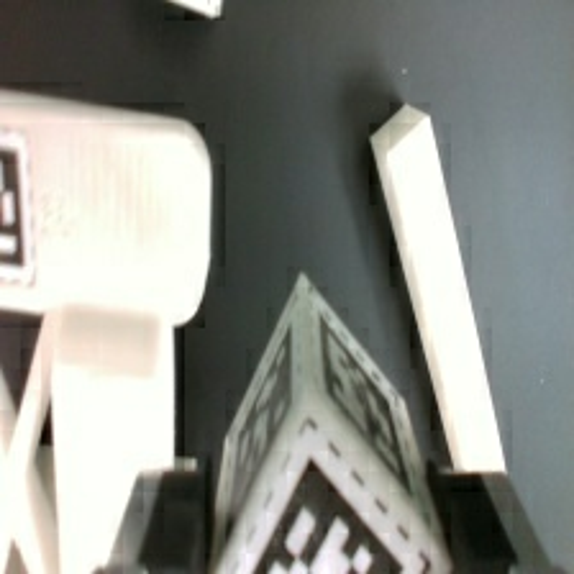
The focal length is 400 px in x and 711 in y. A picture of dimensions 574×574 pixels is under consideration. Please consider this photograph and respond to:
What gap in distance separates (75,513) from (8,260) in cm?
4.9

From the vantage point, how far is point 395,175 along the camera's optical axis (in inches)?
7.39

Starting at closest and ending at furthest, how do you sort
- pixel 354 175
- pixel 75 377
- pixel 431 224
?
pixel 75 377 < pixel 431 224 < pixel 354 175

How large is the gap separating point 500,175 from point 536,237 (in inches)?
1.28

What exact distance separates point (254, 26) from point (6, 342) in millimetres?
162

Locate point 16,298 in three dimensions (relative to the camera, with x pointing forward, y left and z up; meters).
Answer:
(0.125, 0.084, -0.003)

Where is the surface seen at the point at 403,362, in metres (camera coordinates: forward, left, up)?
(0.241, -0.067, -0.027)

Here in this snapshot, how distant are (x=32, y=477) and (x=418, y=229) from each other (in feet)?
0.55

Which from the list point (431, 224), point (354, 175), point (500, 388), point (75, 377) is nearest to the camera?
point (75, 377)

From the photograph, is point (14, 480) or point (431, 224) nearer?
point (14, 480)

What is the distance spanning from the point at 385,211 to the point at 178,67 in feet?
0.38

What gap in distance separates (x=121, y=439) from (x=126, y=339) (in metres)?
0.02

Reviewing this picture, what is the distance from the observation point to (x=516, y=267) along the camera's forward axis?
0.770ft

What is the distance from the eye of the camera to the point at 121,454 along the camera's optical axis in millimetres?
127

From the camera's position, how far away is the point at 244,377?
234 mm

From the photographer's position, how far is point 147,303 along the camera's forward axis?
0.420 ft

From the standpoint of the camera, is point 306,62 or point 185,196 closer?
point 185,196

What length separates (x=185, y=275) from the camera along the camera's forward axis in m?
0.13

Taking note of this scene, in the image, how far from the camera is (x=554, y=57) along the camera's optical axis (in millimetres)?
213

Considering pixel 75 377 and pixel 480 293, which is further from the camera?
pixel 480 293

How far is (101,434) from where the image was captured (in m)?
0.12

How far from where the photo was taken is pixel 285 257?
0.728ft

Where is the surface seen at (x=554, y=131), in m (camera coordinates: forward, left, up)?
(0.221, -0.144, 0.046)
